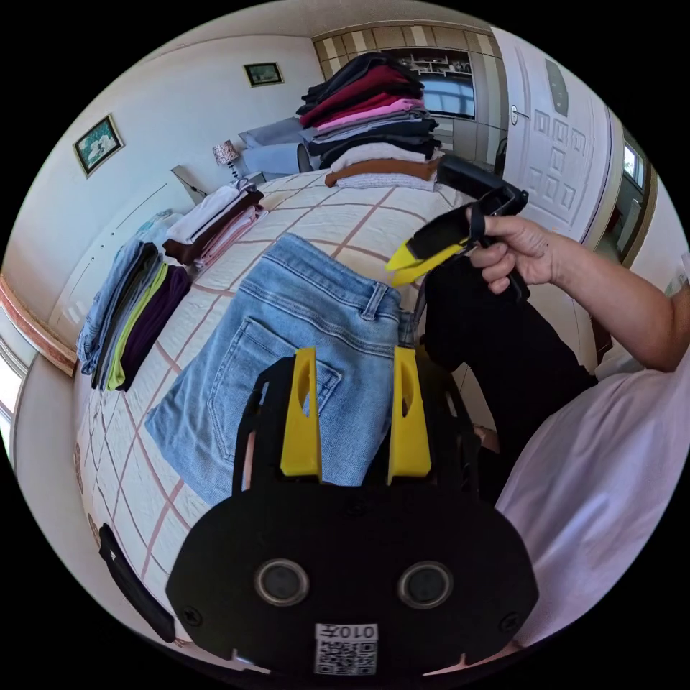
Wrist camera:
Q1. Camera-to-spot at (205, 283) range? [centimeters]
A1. 50 centimetres

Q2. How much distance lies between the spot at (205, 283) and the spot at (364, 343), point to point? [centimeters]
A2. 55 centimetres

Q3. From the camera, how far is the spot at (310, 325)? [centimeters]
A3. 25 centimetres

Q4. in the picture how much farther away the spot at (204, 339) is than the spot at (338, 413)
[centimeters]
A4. 15 centimetres

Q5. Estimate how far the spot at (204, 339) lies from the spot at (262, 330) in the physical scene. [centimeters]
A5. 24 centimetres

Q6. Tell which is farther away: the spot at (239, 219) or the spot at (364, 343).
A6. the spot at (239, 219)

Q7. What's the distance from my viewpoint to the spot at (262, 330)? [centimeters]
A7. 25 centimetres

